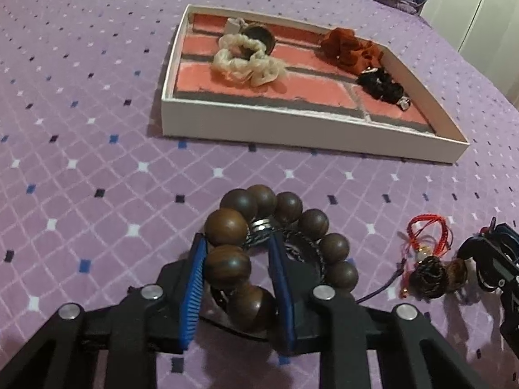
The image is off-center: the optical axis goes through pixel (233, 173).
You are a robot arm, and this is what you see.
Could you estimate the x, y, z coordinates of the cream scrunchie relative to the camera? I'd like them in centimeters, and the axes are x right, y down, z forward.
(2.6, -9.6, 26.1)
